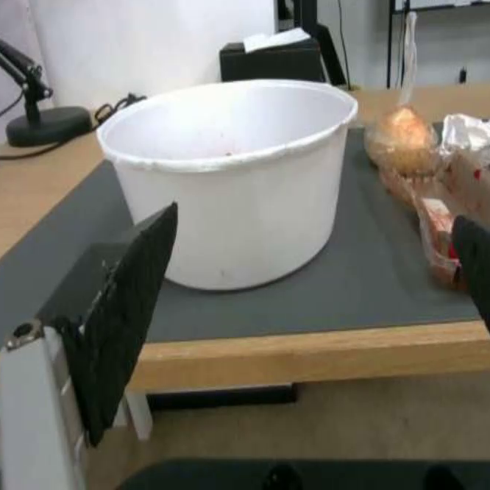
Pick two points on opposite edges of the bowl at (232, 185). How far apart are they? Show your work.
Physical size ~ 17.6 cm
Edge pixels: (124, 195), (340, 176)
Apparent size = sqrt((340 - 124)**2 + (195 - 176)**2) = 217 px
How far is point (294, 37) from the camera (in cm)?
70.0
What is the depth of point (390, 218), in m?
0.373
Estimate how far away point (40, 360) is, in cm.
6.8
